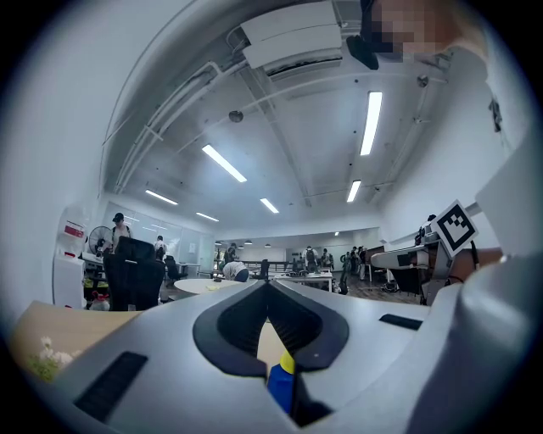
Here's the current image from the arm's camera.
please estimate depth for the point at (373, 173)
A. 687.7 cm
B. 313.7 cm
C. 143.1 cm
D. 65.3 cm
B
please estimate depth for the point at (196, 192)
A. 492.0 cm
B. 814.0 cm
A
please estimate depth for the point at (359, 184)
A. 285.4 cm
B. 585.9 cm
A
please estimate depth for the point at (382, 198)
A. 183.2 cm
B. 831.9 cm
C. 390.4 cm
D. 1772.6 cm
C
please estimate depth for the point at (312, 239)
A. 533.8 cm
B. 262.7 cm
A
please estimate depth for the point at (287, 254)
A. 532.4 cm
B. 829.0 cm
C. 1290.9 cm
A
